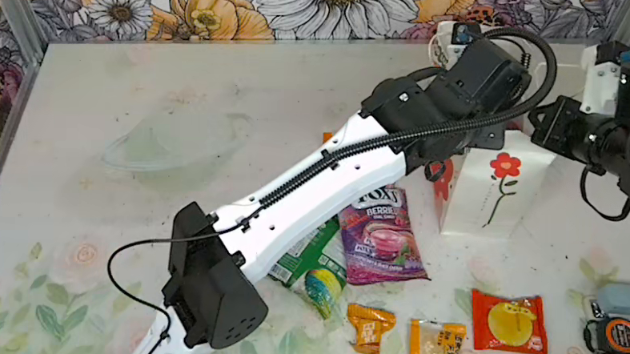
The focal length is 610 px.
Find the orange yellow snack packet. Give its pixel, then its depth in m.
(434, 350), 0.836 m
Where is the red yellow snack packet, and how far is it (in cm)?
(518, 326), 86.1 cm
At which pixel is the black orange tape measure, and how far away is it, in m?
(611, 339), 0.834 m
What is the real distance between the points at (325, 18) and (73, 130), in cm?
52.6
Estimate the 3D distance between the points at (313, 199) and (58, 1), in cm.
85.2
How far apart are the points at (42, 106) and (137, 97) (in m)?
0.18
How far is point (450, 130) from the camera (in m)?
0.57
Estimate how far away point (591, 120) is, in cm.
69.5
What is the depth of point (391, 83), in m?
0.59
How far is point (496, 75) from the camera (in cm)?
59.6
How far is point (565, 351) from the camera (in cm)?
85.3
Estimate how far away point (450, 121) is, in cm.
55.9
